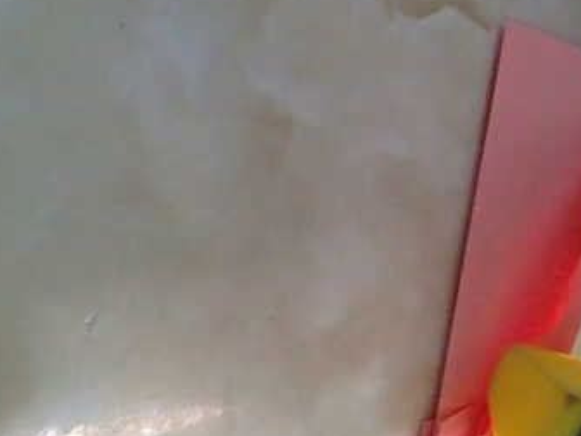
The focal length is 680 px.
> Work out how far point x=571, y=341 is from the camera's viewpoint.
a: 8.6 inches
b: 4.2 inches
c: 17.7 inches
a
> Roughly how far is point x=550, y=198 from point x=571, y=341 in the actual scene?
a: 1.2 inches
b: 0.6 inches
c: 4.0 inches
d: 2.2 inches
d
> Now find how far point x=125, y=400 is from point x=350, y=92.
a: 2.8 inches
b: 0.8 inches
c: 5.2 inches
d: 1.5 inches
a
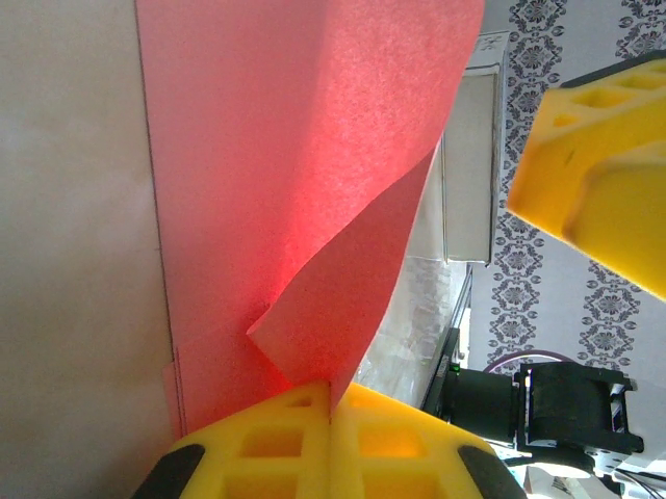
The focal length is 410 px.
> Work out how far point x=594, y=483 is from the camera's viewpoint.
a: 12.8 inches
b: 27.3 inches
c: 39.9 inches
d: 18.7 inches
a
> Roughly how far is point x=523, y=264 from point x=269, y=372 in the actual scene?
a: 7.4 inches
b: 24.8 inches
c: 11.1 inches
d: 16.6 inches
b
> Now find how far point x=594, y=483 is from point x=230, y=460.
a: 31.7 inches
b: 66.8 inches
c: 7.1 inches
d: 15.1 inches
d
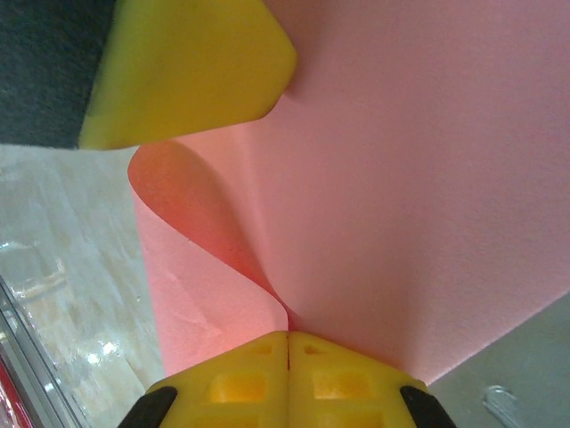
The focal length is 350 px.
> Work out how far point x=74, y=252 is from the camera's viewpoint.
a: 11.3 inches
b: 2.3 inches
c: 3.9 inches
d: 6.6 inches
d
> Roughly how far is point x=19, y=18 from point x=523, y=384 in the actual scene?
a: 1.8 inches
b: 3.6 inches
b
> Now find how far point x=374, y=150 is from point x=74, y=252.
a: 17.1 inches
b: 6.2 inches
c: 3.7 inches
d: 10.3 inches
b
